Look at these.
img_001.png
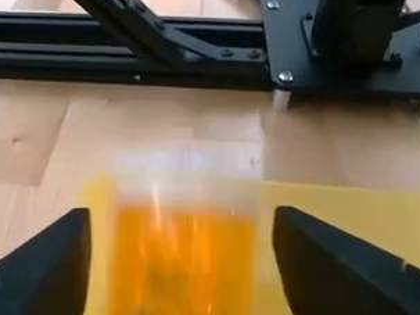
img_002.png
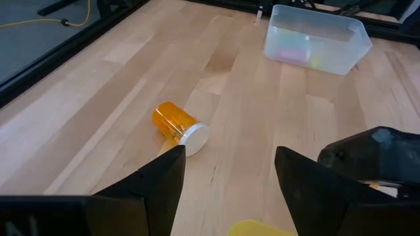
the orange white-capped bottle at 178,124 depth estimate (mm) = 264
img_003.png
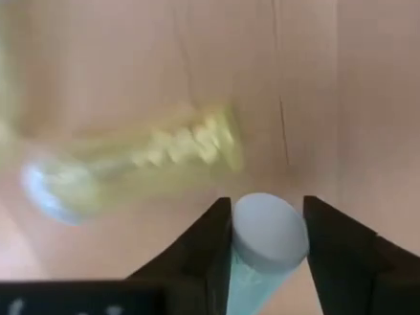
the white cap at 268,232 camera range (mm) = 92
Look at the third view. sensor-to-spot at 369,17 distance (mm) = 85
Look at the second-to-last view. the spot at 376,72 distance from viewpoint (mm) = 443
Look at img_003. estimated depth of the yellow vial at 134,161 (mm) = 121
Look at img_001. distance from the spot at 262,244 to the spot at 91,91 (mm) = 177
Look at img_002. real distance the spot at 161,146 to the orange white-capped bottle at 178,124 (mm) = 43
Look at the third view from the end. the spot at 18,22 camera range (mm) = 360
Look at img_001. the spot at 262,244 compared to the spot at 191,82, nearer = spot at 262,244
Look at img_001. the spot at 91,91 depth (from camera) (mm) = 337
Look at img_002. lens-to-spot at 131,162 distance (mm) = 263
